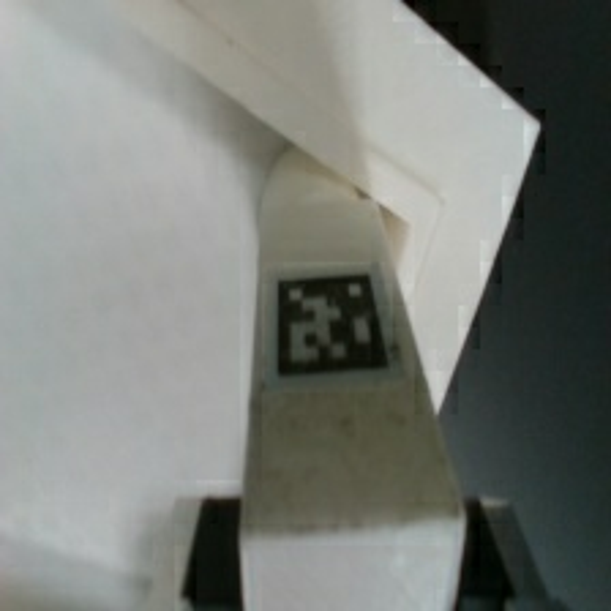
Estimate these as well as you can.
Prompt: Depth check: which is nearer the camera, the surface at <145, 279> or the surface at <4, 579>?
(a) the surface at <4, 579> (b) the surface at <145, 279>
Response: (b)

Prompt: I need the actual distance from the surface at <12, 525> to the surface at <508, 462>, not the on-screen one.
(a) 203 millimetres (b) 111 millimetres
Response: (a)

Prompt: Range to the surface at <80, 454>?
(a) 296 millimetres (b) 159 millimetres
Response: (b)

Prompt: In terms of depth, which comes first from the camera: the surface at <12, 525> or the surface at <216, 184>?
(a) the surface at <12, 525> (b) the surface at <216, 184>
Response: (b)

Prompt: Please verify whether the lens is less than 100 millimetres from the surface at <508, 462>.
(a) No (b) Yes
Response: (a)

